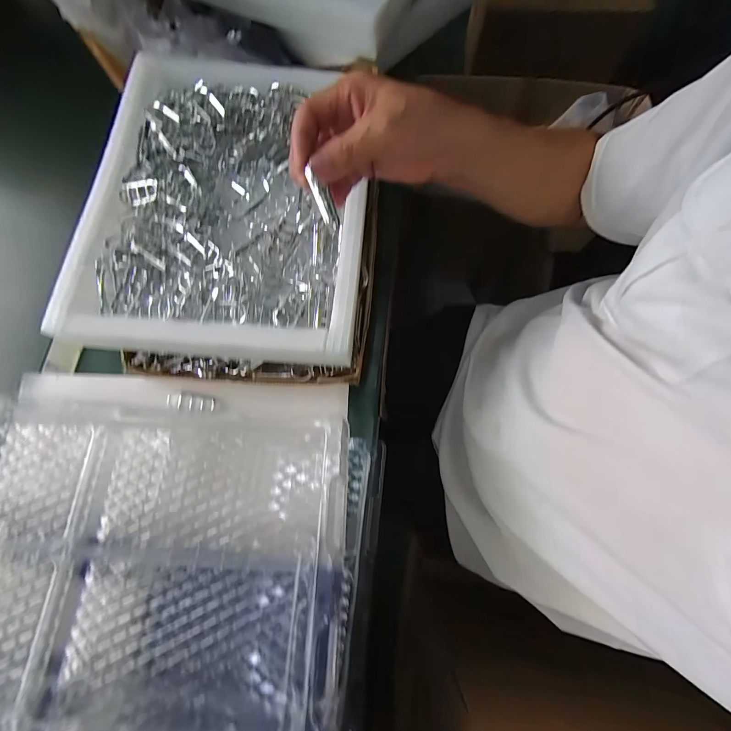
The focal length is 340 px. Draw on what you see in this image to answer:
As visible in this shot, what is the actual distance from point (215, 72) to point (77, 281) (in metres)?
0.294

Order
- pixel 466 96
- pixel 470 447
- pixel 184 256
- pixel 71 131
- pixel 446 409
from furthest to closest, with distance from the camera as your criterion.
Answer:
pixel 466 96 → pixel 71 131 → pixel 446 409 → pixel 470 447 → pixel 184 256

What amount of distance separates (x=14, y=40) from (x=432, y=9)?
56.5cm

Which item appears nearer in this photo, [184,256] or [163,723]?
[163,723]

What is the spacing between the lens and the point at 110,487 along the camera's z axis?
0.971ft

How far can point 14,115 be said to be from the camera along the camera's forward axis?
50.9 centimetres

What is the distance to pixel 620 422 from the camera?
0.836 ft

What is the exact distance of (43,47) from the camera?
0.476 metres

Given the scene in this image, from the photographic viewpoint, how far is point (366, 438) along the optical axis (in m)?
0.358

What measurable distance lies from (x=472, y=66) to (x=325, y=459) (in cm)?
158.1

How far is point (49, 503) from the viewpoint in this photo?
0.960 ft

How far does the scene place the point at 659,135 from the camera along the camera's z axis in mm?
272

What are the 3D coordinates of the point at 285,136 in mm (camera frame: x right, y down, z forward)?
(-91, -257, 385)

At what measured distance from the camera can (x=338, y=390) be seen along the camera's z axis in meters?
0.331

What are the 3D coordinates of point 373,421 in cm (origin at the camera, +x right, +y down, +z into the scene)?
(0.9, 6.0, 36.5)

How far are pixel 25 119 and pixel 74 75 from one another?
101 millimetres

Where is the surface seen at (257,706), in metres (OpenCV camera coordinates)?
(-0.077, 0.245, 0.245)

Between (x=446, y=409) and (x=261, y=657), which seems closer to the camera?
(x=261, y=657)

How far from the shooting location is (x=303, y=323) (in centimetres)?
31.7

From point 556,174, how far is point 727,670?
0.418 metres

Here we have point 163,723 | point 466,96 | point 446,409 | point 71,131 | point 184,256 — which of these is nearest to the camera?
point 163,723

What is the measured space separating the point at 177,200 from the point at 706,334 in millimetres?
452

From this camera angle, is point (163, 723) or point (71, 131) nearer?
point (163, 723)
